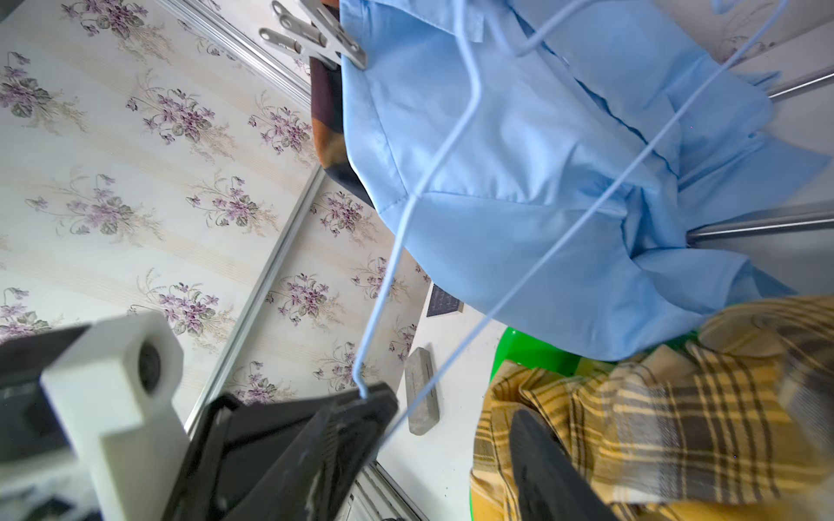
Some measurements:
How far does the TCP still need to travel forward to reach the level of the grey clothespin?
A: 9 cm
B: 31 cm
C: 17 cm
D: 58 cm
C: 17 cm
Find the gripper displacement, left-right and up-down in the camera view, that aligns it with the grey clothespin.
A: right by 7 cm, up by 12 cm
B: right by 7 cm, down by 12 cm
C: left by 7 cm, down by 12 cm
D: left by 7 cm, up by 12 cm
D: left by 7 cm, up by 12 cm
